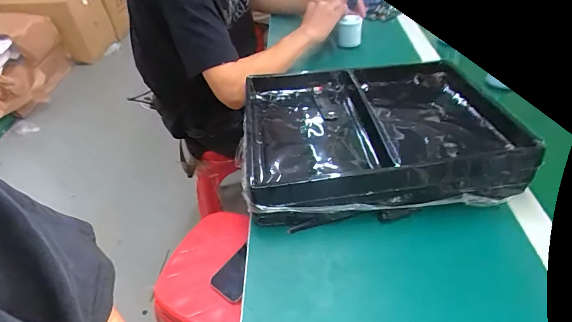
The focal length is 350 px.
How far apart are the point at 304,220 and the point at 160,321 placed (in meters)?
0.479

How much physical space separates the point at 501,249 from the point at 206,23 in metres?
0.584

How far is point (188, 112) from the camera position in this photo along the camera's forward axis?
3.163 ft

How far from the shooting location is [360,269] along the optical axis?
16.58 inches

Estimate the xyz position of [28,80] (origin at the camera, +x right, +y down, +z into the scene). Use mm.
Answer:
(-1459, -456, 2009)

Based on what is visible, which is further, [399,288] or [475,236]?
[475,236]

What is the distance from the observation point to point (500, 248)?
1.458 feet

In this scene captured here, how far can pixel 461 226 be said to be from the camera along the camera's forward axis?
0.460 metres

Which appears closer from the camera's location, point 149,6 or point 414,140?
point 414,140

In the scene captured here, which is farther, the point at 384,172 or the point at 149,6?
the point at 149,6

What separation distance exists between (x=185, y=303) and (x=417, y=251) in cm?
48.1

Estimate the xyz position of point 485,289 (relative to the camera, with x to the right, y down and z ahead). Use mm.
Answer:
(229, 147, 406)

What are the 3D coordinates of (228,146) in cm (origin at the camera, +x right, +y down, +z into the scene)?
(-15.9, -4.1, 97.8)

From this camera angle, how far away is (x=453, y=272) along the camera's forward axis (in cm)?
41.7

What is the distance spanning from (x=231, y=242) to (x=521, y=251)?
21.47 inches

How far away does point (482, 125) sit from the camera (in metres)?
0.538

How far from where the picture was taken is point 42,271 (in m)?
0.245

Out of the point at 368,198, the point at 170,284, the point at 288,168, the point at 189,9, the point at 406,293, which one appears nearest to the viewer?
the point at 406,293

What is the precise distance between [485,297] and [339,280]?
164mm

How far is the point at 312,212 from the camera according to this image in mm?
447

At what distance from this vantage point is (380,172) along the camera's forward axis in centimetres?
43.4

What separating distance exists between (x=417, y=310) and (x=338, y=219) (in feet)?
0.447

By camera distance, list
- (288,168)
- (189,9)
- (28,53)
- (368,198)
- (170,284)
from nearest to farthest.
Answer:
(368,198), (288,168), (189,9), (170,284), (28,53)
